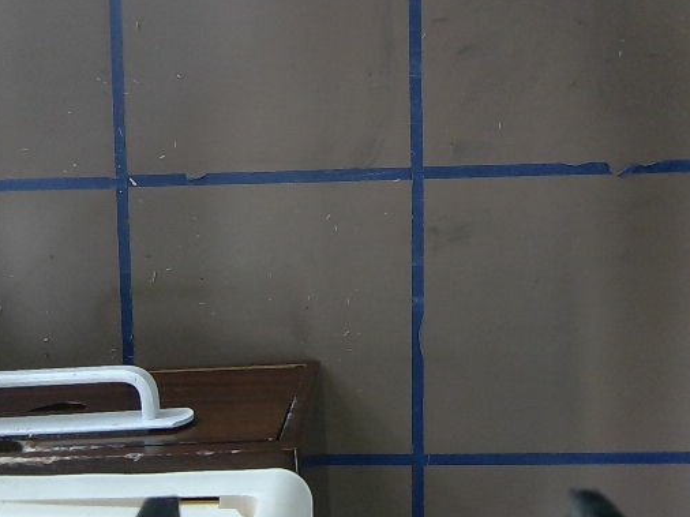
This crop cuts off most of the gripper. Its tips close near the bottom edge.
- How distant is the handle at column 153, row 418 from the gripper fingertips (centimetres)?
- 27.2 cm
